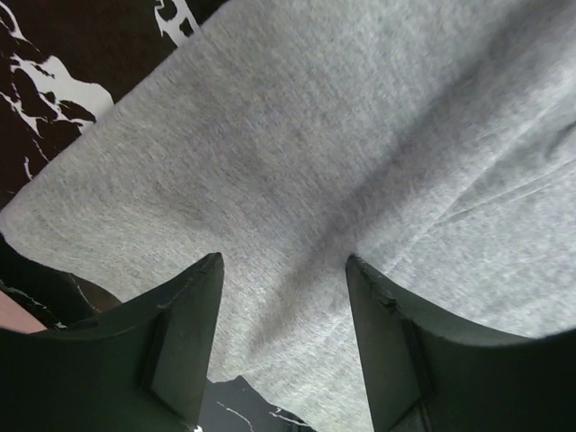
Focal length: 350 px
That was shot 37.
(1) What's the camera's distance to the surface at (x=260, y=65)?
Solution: Approximately 123 mm.
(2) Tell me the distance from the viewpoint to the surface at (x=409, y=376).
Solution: Approximately 75 mm.
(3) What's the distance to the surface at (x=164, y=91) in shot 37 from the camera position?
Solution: Approximately 131 mm.
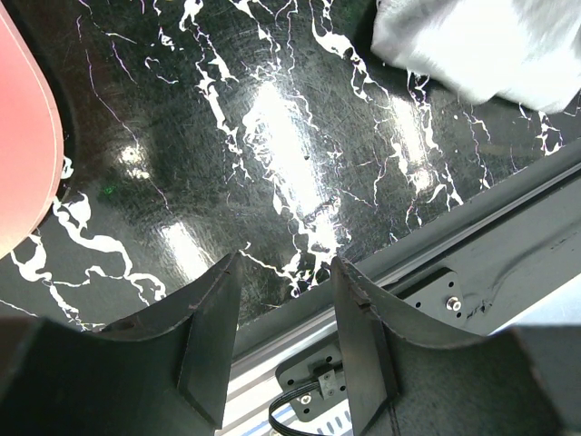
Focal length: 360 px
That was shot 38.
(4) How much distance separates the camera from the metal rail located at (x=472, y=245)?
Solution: Approximately 356 mm.
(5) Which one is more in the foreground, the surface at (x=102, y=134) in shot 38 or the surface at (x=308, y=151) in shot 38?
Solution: The surface at (x=102, y=134) in shot 38.
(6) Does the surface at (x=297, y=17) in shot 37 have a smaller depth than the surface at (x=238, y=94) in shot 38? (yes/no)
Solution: Yes.
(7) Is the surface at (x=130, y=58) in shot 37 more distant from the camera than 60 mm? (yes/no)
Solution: Yes.
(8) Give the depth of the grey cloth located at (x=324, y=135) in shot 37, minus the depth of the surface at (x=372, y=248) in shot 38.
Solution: -183 mm.
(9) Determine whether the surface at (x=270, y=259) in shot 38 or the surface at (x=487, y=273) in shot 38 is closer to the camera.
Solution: The surface at (x=270, y=259) in shot 38.
